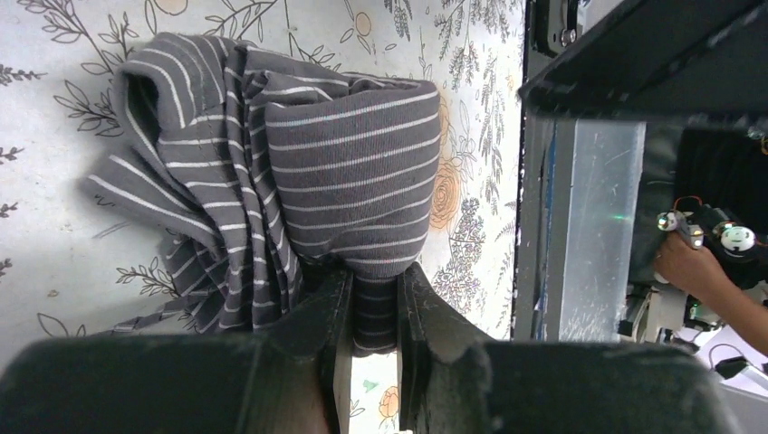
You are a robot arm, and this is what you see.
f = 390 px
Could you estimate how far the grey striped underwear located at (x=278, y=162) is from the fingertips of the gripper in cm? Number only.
6.2
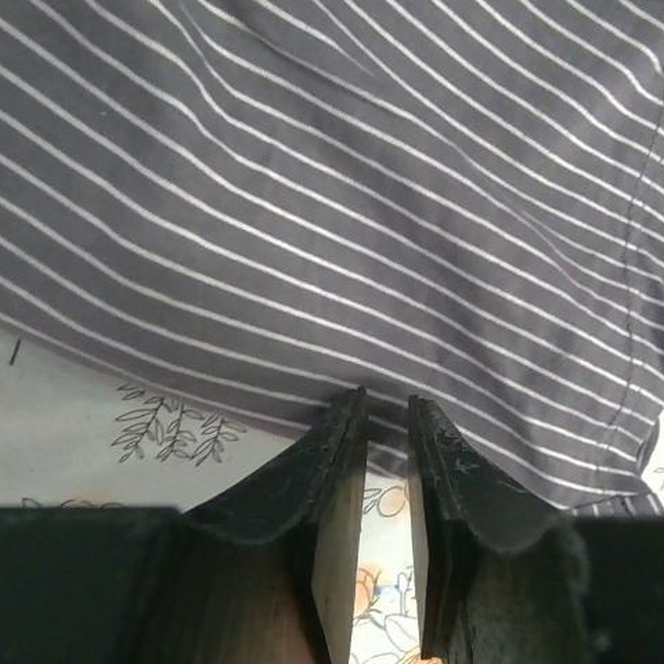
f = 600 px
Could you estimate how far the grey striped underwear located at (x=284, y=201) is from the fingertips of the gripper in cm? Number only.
5.7
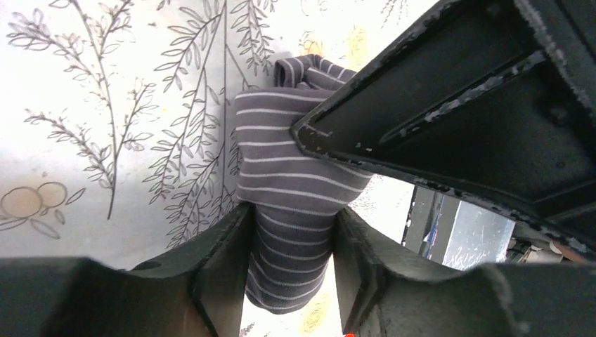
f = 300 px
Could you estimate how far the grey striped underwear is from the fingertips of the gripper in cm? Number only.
3.1
